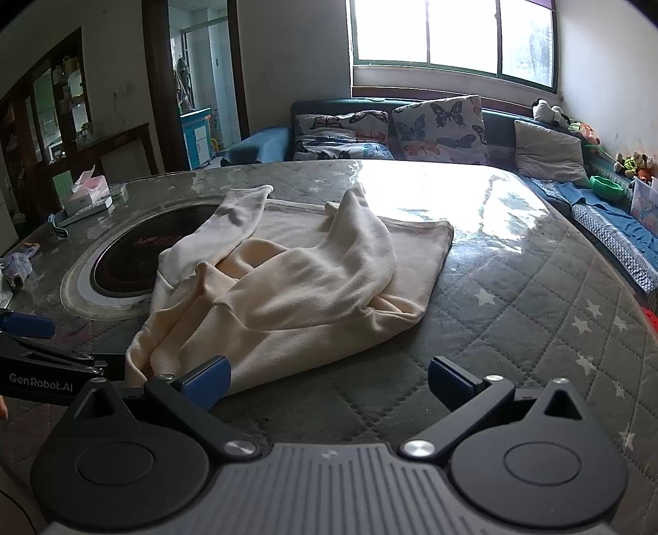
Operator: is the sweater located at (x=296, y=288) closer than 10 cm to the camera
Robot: Nope.
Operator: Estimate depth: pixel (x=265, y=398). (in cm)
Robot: Pixel (x=265, y=398) sits about 16.5 cm away.
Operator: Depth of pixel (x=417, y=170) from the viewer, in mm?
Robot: 535 mm or so.
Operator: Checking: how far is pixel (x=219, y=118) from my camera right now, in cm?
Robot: About 371.2 cm from the camera.
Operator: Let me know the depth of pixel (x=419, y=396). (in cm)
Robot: 16.4 cm from the camera.
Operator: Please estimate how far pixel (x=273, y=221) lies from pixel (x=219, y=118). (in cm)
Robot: ~441.0 cm
